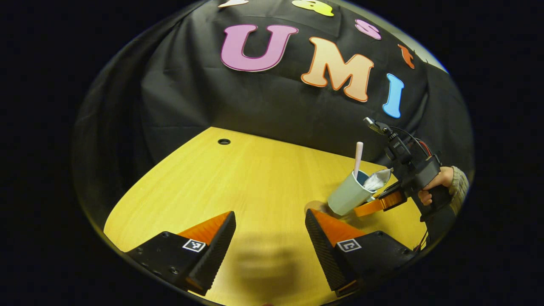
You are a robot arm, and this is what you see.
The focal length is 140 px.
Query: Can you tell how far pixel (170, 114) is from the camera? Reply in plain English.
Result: The camera is 0.505 meters from pixel (170, 114).
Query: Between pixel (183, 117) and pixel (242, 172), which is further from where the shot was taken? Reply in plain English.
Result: Pixel (183, 117).
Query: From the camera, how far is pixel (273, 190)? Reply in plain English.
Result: Somewhere near 0.367 meters.
